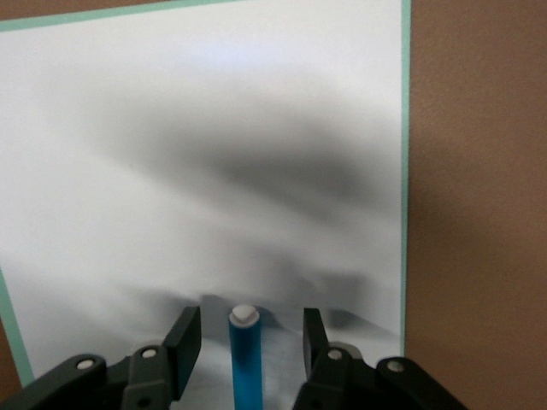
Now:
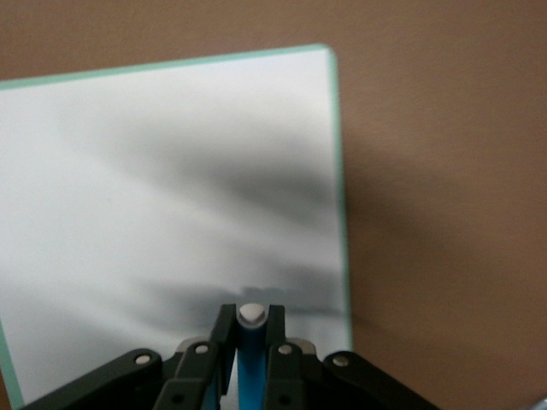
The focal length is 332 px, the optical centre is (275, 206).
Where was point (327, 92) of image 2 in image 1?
[397, 38]
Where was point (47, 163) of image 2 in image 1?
[59, 121]
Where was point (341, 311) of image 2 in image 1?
[395, 301]
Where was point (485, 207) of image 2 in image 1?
out of view
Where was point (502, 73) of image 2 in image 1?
out of view
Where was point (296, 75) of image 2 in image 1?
[359, 16]
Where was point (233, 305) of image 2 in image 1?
on the gripper
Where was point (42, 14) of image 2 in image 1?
out of view
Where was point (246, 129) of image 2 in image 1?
[295, 83]
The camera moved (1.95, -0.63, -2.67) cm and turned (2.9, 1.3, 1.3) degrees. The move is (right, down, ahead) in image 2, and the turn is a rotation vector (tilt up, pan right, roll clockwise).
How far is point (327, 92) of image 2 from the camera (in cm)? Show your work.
Same point in image 1: (397, 38)
Lens distortion: small
With the camera's turn undone = (397, 38) rotated by (-2.9, -1.3, -1.3) degrees = (382, 57)
Shift in x = 382 − 327 = 55 px
Pixels from centre = 382 − 275 = 107 px
Depth = (focal length × move right − pixels from centre × move ahead) / shift = (332 × 1.95 − 107 × (-2.67)) / 55 = (647.4 − (-285.69)) / 55 = 933.09 / 55 = 17.0 cm
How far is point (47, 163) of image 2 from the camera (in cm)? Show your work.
Same point in image 1: (59, 121)
Lens distortion: small
With the camera's turn undone = (59, 121) rotated by (-2.9, -1.3, -1.3) degrees = (49, 143)
Shift in y = 143 − 163 = -20 px
Pixels from centre = 143 − 206 = -63 px
Depth = (focal length × move down − pixels from centre × move ahead) / shift = (332 × (-0.63) − (-63) × (-2.67)) / (-20) = (-209.16 − 168.21) / (-20) = -377.37 / (-20) = 18.9 cm
